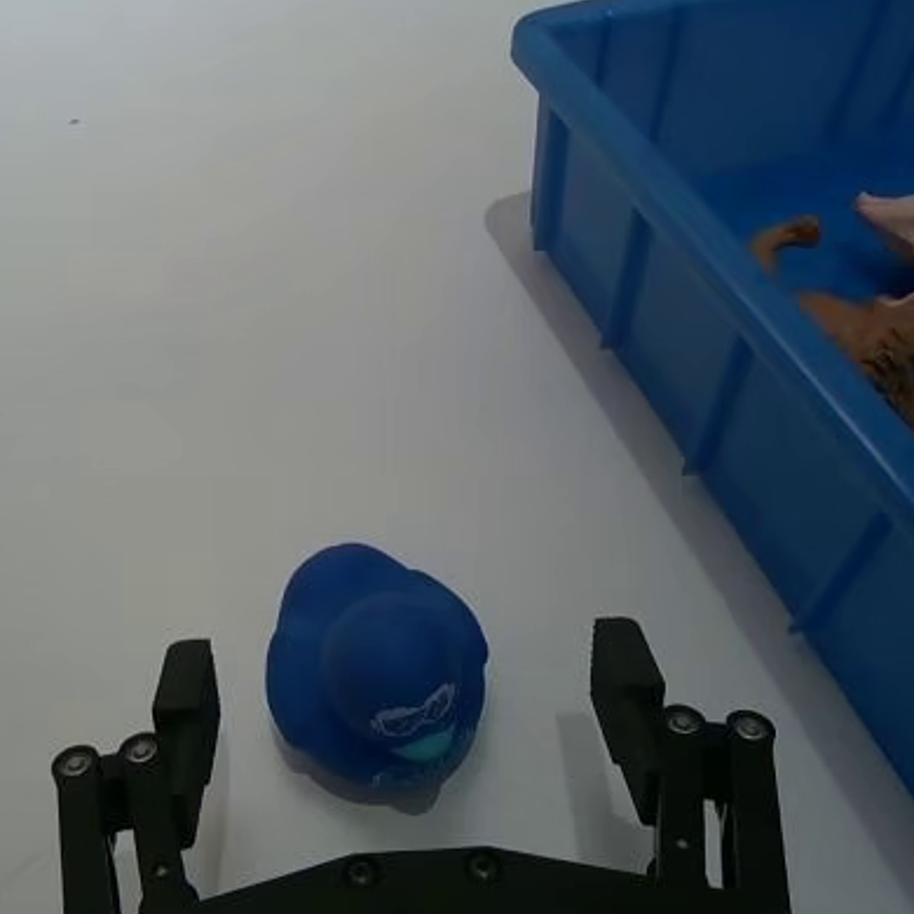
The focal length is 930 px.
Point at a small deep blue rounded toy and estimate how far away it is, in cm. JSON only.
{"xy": [378, 666], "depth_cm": 16.3}
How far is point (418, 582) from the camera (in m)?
0.192
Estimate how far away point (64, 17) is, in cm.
41.1
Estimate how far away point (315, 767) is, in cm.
19.8
